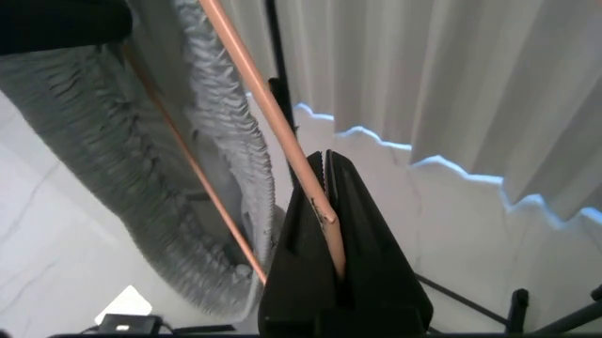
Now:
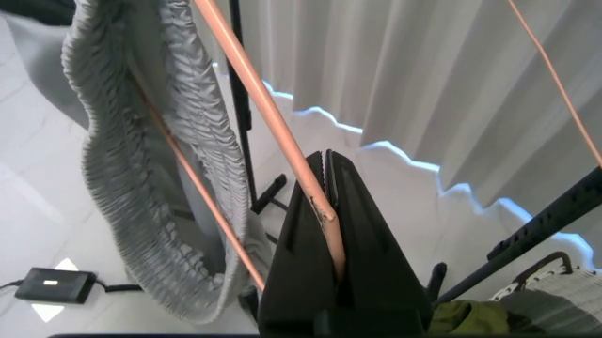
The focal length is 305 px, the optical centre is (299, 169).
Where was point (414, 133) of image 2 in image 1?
[471, 144]
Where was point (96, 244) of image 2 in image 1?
[159, 286]
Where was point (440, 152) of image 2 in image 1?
[503, 162]
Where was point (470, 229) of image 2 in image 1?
[549, 247]
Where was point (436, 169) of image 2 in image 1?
[499, 181]
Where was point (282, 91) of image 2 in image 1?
[322, 113]
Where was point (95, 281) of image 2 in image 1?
[161, 324]
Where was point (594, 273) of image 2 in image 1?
out of view
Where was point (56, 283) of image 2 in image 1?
[128, 327]
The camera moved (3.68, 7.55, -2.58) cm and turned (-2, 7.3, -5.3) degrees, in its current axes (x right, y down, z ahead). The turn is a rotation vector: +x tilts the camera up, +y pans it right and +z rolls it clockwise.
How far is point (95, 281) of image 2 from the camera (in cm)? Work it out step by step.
Same point in image 1: (161, 324)
Lens distortion: small
Corrected for the turn = (161, 324) rotated by (2, -7.3, 5.3) degrees = (99, 306)
Disparity in y = 306 - 281 = 25 px
Pixels from centre = 306 - 169 = 137 px
Depth = (focal length * move down - pixels from centre * move ahead) / disparity = (305 * 7.55 - 137 * (-2.58)) / 25 = (2302.75 - (-353.46)) / 25 = 2656.21 / 25 = 106.2 cm
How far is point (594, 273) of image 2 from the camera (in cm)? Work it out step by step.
Same point in image 1: out of view, so can't triangulate
Estimated depth ≈ 66.6 cm
